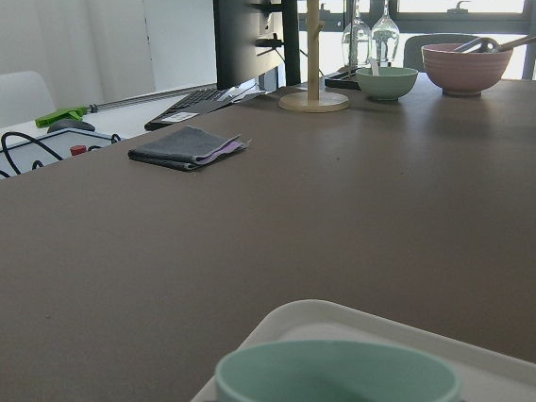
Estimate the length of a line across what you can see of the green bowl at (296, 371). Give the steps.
Real size ≈ 13.2 cm
Opposite edges: (216, 371), (453, 371)
Size in pixels = 453 − 216 = 237 px
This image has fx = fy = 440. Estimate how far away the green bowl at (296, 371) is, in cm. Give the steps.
Distance from the camera = focal length × real size ÷ size in pixels = 440 × 13.2 ÷ 237 = 24.5 cm
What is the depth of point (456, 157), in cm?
60.7
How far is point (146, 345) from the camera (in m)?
0.28
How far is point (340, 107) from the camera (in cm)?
87.9
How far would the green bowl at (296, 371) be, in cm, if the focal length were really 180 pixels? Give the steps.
Distance from the camera = focal length × real size ÷ size in pixels = 180 × 13.2 ÷ 237 = 10.0 cm
